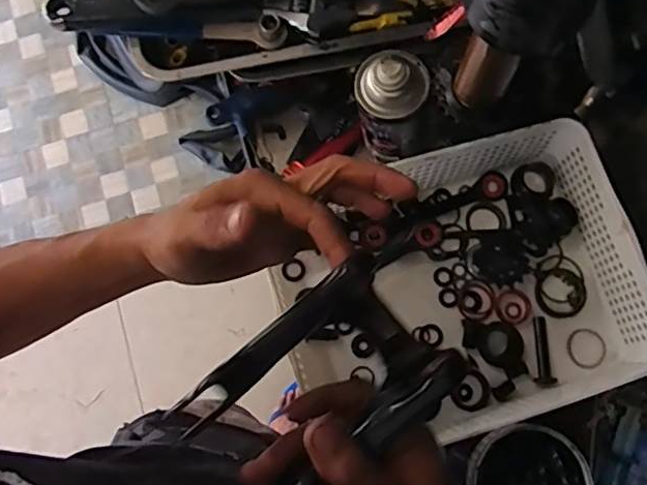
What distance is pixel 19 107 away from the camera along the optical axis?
1.634 m

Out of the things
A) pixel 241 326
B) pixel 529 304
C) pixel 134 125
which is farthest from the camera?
pixel 134 125

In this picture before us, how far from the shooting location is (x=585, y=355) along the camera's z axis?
1.869 feet

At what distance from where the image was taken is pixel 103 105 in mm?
1604

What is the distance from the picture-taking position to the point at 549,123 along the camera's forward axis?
556 millimetres

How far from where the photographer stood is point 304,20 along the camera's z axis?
0.587m

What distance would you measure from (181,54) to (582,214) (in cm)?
43.4

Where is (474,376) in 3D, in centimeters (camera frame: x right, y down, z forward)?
(14.8, 13.2, 56.8)

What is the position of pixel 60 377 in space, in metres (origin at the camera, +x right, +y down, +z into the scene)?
(-0.640, 0.331, 1.442)

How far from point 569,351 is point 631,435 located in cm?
9.3

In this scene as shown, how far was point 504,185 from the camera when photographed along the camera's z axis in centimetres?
61.5

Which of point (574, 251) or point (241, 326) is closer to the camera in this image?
point (574, 251)

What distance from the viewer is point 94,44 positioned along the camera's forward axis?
1.578 m

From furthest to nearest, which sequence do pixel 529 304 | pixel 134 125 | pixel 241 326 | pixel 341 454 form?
1. pixel 134 125
2. pixel 241 326
3. pixel 529 304
4. pixel 341 454

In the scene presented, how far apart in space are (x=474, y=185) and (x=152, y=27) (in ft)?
1.172

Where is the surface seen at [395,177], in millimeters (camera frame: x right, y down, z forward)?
(46, -41, 369)

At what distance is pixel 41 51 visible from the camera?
1.684m

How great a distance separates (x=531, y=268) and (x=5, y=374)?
1342 mm

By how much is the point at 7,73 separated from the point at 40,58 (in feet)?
0.327

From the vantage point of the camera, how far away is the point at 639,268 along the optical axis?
528 millimetres

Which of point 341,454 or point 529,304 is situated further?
point 529,304

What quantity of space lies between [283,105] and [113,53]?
3.720ft

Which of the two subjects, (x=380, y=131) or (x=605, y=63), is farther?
(x=605, y=63)
